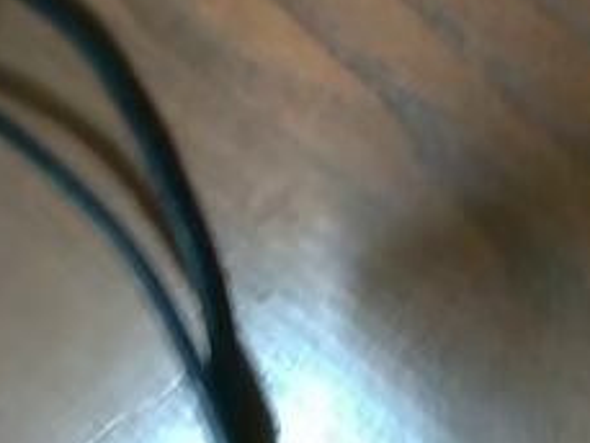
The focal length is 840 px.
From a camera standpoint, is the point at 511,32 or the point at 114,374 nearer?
the point at 511,32

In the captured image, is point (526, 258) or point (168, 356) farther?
point (168, 356)

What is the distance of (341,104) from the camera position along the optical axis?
150mm

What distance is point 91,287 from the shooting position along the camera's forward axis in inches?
6.56

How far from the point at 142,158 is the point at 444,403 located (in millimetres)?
73

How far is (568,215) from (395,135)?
3.2 centimetres

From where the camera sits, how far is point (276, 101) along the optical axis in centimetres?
15.4

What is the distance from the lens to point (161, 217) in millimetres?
162

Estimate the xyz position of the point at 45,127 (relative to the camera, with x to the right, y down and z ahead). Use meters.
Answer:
(-0.050, -0.019, 0.169)

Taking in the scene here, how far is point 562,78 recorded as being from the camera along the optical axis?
0.455 ft

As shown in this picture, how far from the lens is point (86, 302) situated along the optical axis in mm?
167

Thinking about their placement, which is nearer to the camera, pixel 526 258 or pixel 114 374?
pixel 526 258

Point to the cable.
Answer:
(222,361)

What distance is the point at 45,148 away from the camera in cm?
16.9

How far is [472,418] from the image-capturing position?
0.471ft

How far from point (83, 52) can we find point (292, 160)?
0.049 meters

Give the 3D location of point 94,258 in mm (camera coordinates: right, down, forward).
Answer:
(-40, 8, 166)

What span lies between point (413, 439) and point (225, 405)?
0.118 ft
